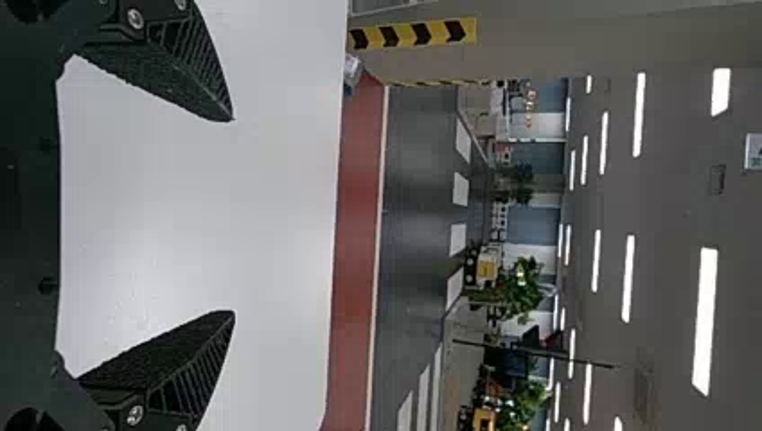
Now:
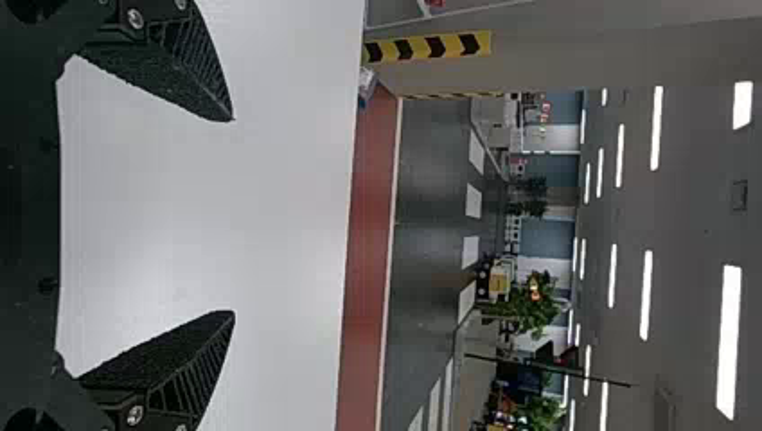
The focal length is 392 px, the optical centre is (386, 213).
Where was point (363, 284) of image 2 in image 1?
[352, 272]
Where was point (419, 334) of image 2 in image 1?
[408, 321]
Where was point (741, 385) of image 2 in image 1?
[715, 361]
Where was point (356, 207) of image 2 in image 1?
[344, 195]
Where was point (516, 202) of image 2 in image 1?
[503, 189]
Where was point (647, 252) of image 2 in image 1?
[630, 237]
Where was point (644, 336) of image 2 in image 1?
[626, 318]
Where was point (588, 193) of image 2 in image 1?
[573, 180]
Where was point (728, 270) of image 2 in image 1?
[705, 252]
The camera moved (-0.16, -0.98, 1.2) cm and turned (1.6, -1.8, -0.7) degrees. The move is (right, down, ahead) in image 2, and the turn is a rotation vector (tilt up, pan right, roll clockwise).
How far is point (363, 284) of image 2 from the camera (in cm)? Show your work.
Match in image 1: (352, 272)
Lens distortion: small
Without the rotation = (352, 272) rotated by (-1.6, 1.8, 0.7) degrees = (363, 283)
Parallax in y = 283 − 284 = -1 px, too small to triangulate
Depth by eye ≈ 277.5 cm
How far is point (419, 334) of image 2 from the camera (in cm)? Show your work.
Match in image 1: (408, 321)
Lens distortion: small
Without the rotation = (408, 321) rotated by (-1.6, 1.8, 0.7) degrees = (419, 333)
Parallax in y = 333 − 334 = -1 px, too small to triangulate
Depth by eye ≈ 432.0 cm
